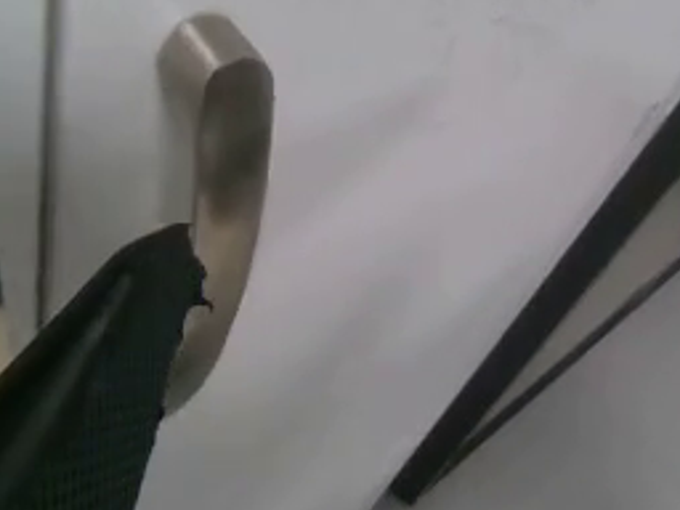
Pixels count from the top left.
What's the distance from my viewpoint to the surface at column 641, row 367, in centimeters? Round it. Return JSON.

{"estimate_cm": 104}

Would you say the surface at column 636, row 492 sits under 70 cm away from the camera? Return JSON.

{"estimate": false}

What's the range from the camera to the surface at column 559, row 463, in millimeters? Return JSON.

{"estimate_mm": 919}

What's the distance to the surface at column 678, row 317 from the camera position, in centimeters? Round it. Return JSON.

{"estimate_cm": 111}

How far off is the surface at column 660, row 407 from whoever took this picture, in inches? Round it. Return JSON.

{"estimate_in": 40}

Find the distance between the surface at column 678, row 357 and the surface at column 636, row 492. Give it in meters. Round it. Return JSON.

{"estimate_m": 0.22}

